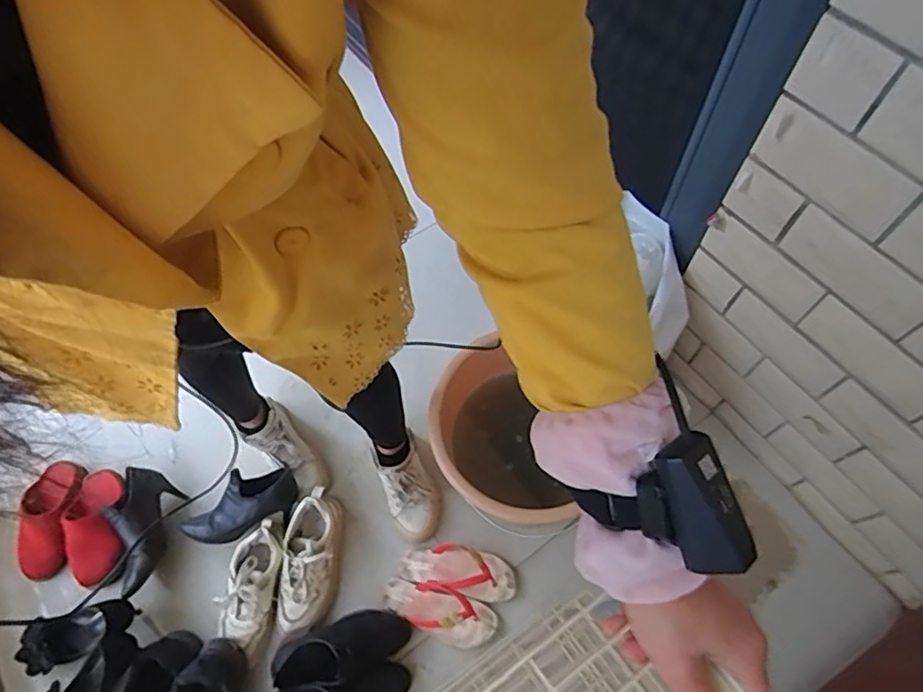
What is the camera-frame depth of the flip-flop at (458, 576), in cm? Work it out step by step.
Edges: (402, 558), (517, 586)
Physical span across the view: about 23.4 cm
Span in pixels = sqrt((517 - 402)^2 + (586 - 558)^2) = 118 px
Focal length: about 570 px
Distance = focal length * physical span / span in pixels = 570 * 23.4 / 118 = 113.0 cm
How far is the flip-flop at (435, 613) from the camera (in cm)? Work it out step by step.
Edges: (386, 587), (495, 633)
Physical span across the view: about 22.9 cm
Span in pixels = sqrt((495 - 386)^2 + (633 - 587)^2) = 118 px
Distance = focal length * physical span / span in pixels = 570 * 22.9 / 118 = 110.6 cm
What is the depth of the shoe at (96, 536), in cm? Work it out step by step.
Edges: (93, 472), (92, 587)
Physical span across the view: about 23.9 cm
Span in pixels = sqrt((93 - 92)^2 + (587 - 472)^2) = 115 px
Distance = focal length * physical span / span in pixels = 570 * 23.9 / 115 = 118.5 cm
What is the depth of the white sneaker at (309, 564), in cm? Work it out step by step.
Edges: (315, 492), (300, 634)
Physical span across the view: about 28.3 cm
Span in pixels = sqrt((315 - 300)^2 + (634 - 492)^2) = 143 px
Distance = focal length * physical span / span in pixels = 570 * 28.3 / 143 = 112.8 cm
